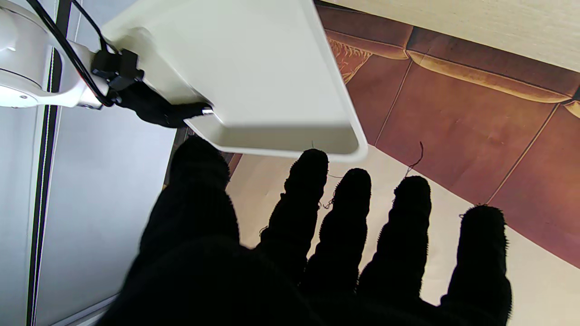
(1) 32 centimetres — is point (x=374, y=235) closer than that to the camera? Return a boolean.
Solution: False
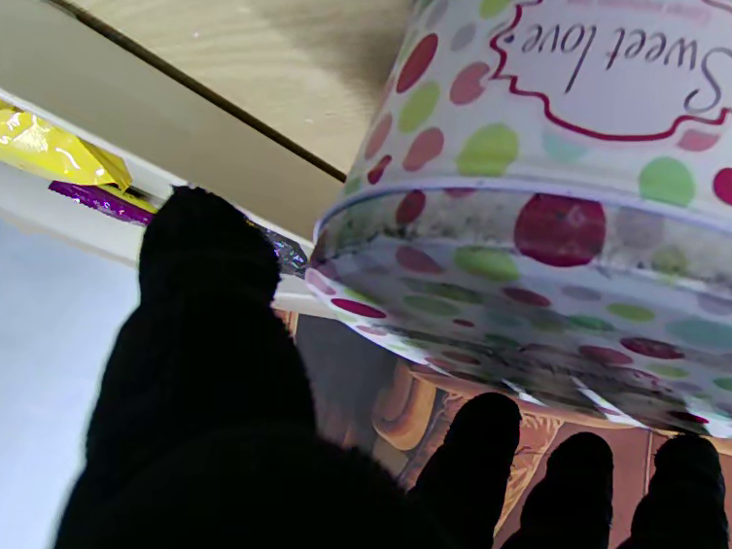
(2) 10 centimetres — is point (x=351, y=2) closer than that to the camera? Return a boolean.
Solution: False
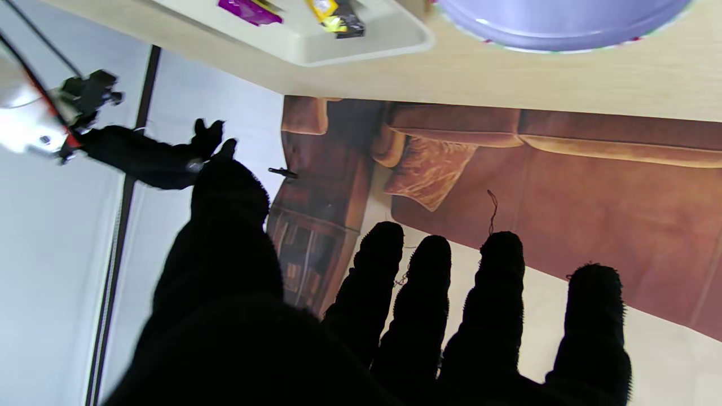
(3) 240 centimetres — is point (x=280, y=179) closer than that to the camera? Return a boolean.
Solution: True
